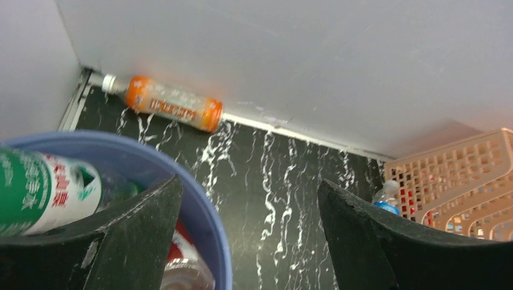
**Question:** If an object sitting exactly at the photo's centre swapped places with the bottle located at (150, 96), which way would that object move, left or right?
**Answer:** left

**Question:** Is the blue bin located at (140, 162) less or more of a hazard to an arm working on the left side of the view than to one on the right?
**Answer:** more

